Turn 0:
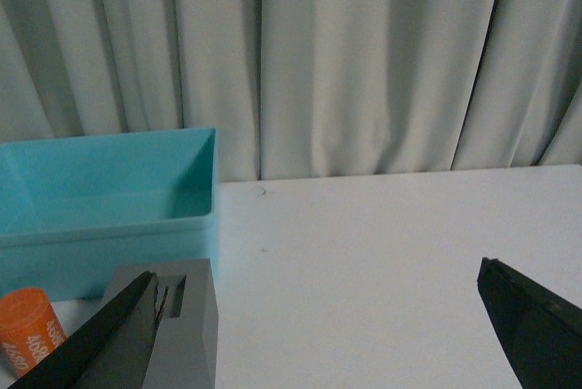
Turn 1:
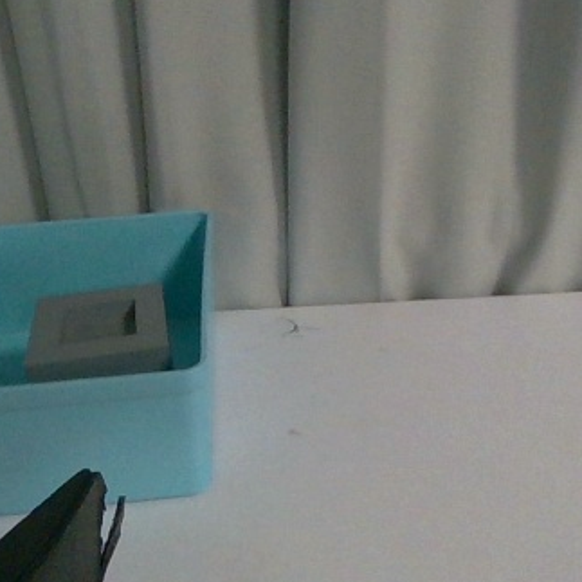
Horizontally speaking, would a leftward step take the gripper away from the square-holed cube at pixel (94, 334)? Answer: No.
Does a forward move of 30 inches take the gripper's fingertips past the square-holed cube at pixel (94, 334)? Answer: Yes.
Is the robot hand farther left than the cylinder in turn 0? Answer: No.
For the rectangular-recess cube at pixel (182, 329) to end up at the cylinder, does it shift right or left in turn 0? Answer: Left.
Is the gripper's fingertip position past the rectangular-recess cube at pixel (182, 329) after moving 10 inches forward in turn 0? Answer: Yes.
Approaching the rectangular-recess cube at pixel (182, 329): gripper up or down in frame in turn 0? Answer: Down.
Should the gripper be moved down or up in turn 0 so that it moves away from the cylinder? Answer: Up.
